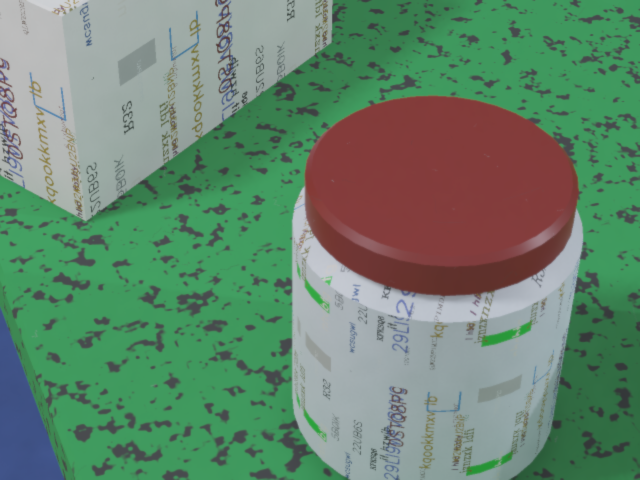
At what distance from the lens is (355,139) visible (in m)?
0.45

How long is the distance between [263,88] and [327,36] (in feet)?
0.15

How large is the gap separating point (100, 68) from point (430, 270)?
0.628 ft

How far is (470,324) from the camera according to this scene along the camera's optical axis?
416mm

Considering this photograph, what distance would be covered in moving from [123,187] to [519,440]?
20.7cm

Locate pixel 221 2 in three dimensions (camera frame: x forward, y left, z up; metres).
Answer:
(0.591, 0.040, 0.096)

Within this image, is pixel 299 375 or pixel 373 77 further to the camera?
pixel 373 77

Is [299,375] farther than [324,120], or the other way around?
[324,120]

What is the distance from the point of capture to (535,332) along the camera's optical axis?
16.94 inches

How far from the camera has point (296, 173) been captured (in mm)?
602

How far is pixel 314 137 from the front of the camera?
0.62 m

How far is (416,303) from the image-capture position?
16.35 inches

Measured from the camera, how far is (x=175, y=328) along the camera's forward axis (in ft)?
1.74

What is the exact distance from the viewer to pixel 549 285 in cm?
42.5

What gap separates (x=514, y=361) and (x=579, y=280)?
129 millimetres

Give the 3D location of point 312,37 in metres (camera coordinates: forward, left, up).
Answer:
(0.660, 0.003, 0.091)

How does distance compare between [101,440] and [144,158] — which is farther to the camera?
[144,158]
